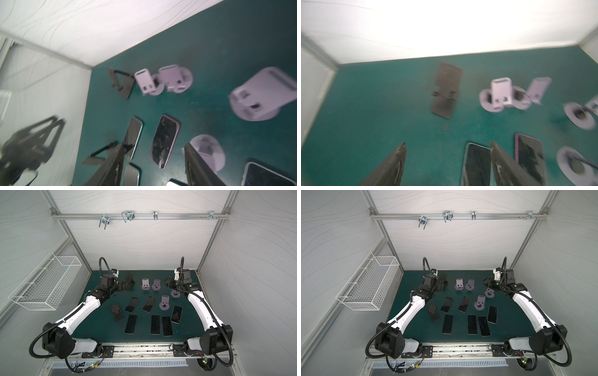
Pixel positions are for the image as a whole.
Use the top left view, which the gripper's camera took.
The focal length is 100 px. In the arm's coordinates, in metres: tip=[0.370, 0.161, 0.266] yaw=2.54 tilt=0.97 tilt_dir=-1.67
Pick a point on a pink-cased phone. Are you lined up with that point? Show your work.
Pink-cased phone: at (163, 140)
Spot straight below the gripper: (204, 135)
Error right in the picture ≈ -0.126 m
Error up in the picture ≈ -0.015 m
Picture right, in the arm's axes = (cos(yaw), sin(yaw)) = (cos(2.54), sin(2.54)) = (-0.824, 0.566)
Picture up, in the arm's axes = (-sin(yaw), cos(yaw)) = (-0.566, -0.824)
Move = error right × picture right + error up × picture up = -0.126 × (-0.824, 0.566) + (-0.015) × (-0.566, -0.824) = (0.112, -0.059) m
Target = tip + move = (0.370, 0.161) + (0.112, -0.059) = (0.482, 0.102) m
Distance to move = √(0.112² + (-0.059)²) = 0.127 m
Lined up (within 0.02 m)? 0.127 ≥ 0.02, so no
